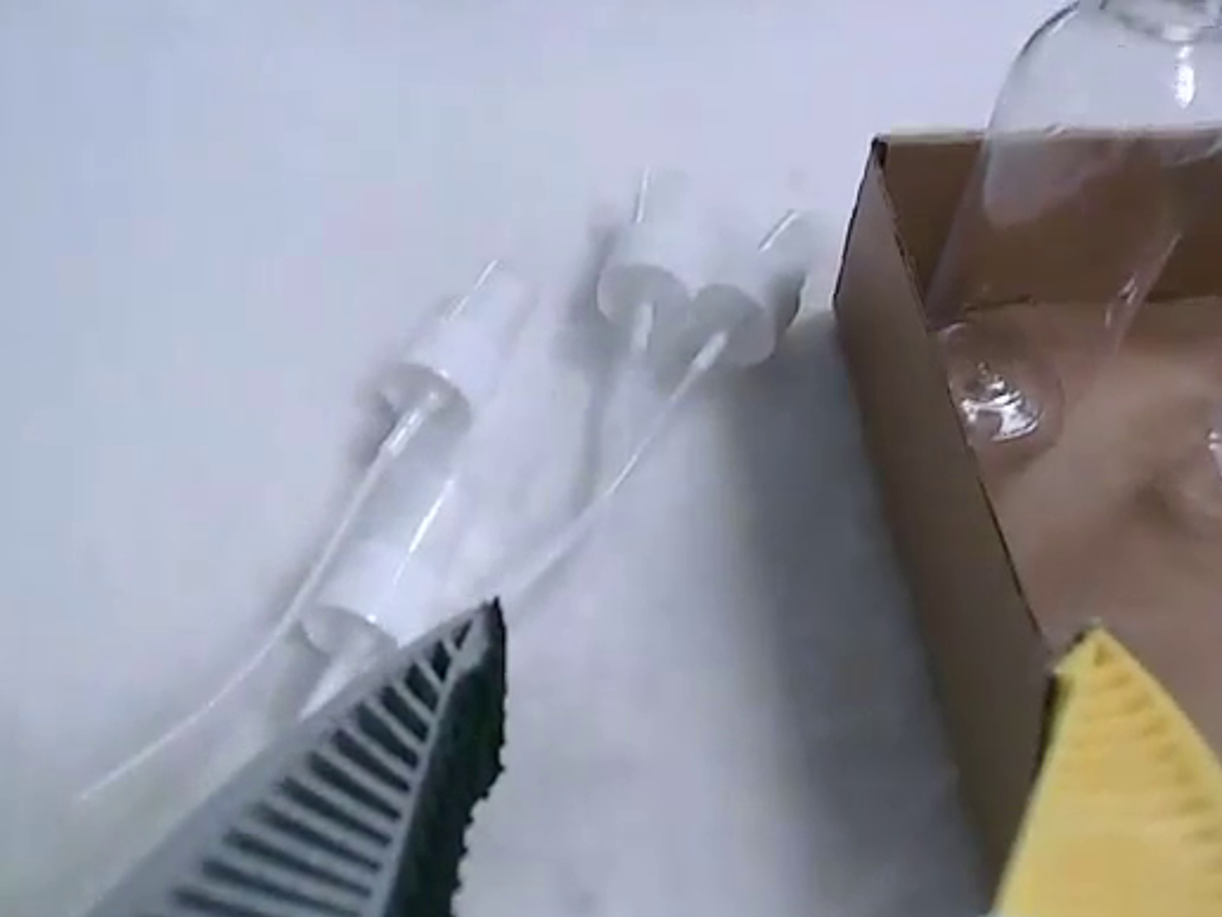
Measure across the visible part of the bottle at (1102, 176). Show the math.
Actual size ≈ 4.2 cm
Endpoints: (995, 112), (1182, 224)
Apparent size = sqrt((1182 - 995)^2 + (224 - 112)^2) = 218 px
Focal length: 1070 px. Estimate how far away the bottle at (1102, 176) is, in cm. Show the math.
Distance from the camera = focal length * actual size / apparent size = 1070 * 4.2 / 218 = 20.6 cm
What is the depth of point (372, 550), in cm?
21.1
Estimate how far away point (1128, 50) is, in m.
0.184
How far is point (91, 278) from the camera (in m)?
0.287
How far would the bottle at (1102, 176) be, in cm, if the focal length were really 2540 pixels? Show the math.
Distance from the camera = focal length * actual size / apparent size = 2540 * 4.2 / 218 = 48.9 cm
